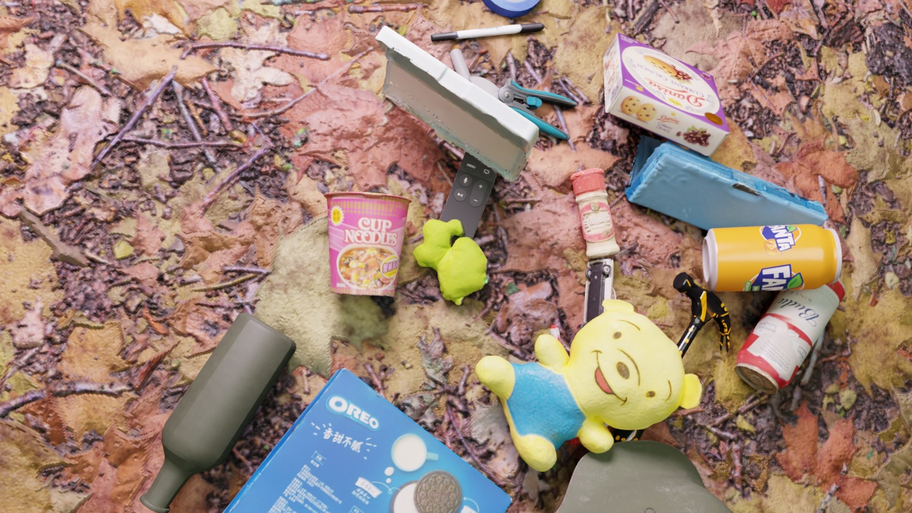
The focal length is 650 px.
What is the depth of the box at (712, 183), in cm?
84.2
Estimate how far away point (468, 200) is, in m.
0.783
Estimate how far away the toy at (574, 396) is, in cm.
72.7
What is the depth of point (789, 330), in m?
0.788
